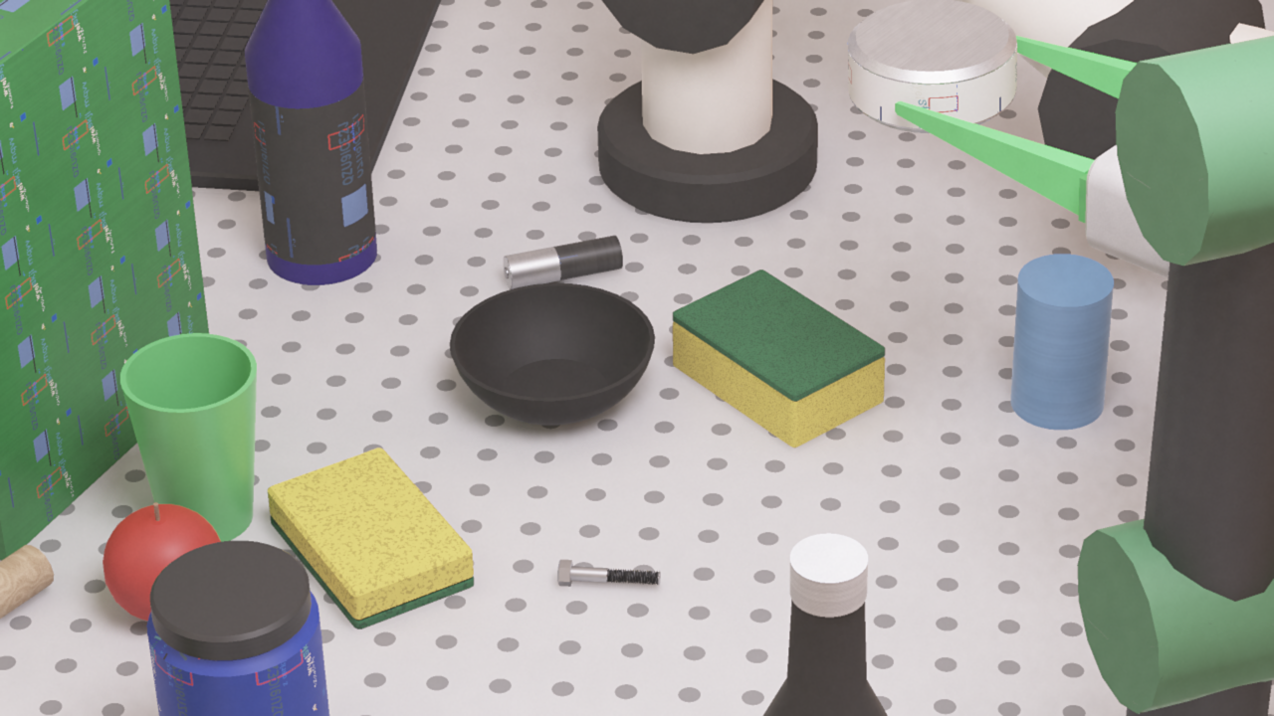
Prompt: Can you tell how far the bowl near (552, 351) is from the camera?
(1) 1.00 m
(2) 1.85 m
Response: (2) 1.85 m

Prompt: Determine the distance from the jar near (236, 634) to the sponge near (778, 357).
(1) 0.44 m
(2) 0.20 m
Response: (1) 0.44 m

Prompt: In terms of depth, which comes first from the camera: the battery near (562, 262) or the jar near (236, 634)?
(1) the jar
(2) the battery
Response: (1) the jar

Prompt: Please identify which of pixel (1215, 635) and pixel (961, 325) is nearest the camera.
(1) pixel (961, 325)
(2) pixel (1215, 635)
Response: (2) pixel (1215, 635)

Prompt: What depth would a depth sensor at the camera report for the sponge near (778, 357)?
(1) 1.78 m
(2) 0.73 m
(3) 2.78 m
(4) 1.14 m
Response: (1) 1.78 m

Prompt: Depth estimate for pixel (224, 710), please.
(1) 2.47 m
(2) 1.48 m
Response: (2) 1.48 m

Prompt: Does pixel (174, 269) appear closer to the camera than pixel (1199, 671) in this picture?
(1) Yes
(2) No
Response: (2) No

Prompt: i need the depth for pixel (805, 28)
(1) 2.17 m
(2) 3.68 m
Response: (1) 2.17 m

